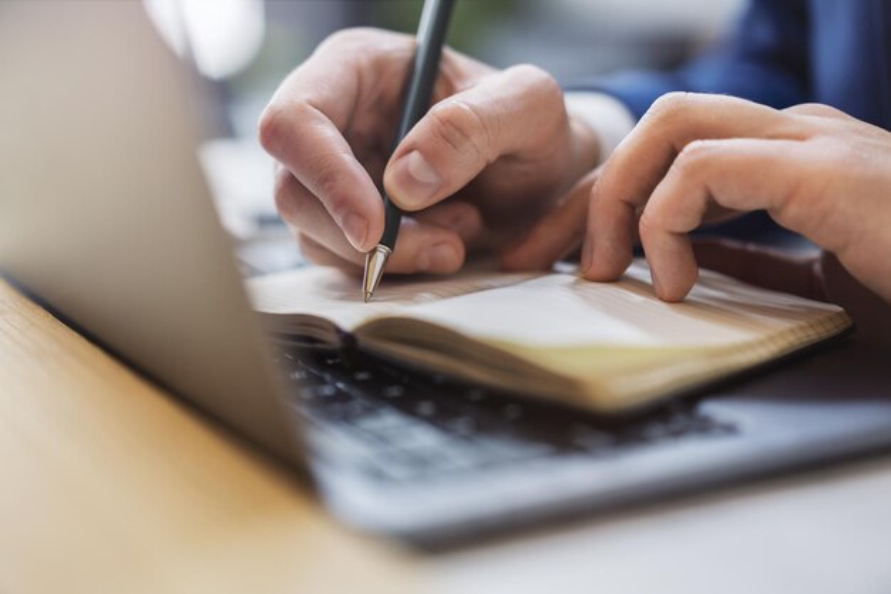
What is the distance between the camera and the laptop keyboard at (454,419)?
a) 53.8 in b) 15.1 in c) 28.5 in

b

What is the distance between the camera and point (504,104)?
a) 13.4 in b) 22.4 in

b

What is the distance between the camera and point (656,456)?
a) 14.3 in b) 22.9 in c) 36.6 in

a

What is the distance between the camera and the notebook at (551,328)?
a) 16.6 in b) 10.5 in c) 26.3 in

a

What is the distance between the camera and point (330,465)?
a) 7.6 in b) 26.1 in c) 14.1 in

c

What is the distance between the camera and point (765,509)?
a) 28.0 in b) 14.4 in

b

